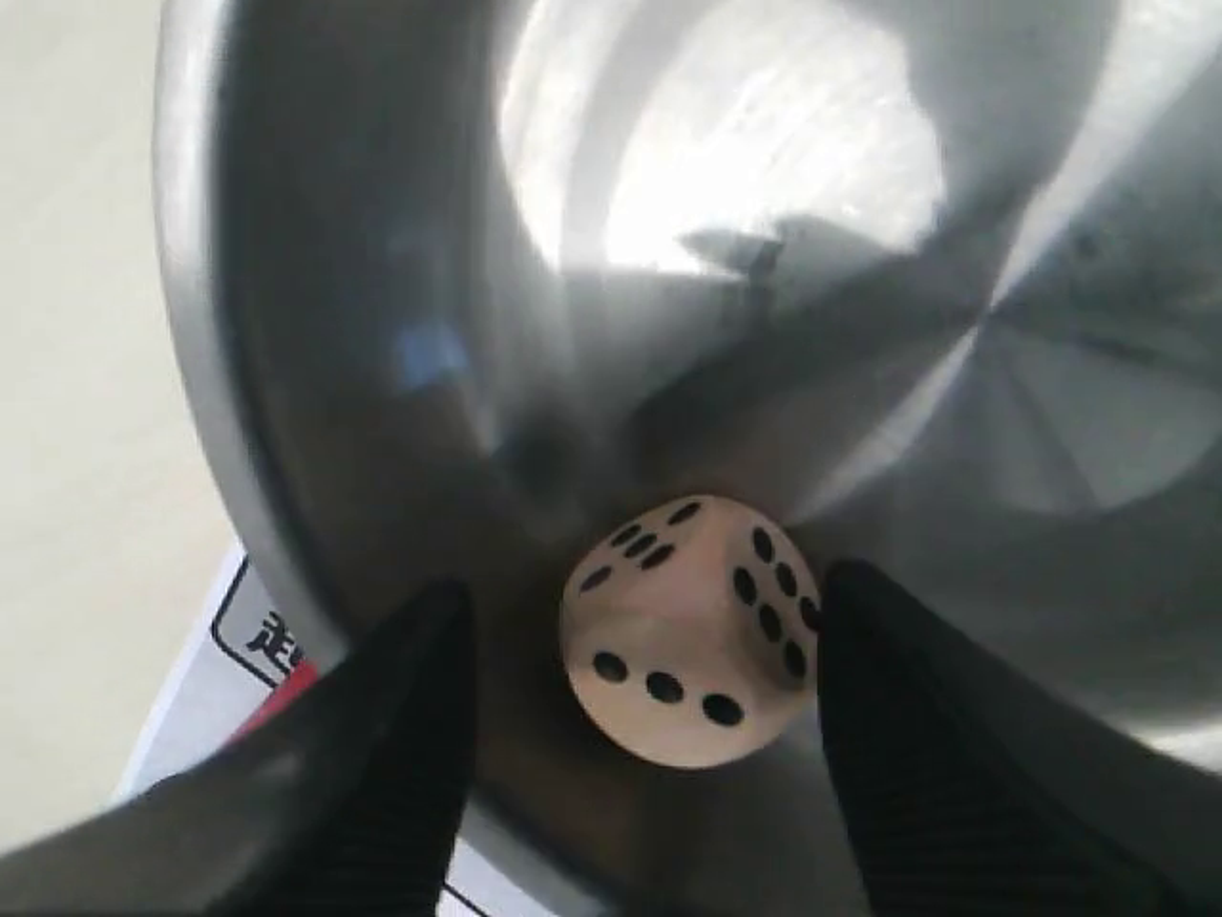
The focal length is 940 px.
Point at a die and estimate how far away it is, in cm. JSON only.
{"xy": [690, 610], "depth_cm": 12.2}
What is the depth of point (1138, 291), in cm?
11.5
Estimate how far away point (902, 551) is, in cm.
13.9
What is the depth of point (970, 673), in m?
0.09
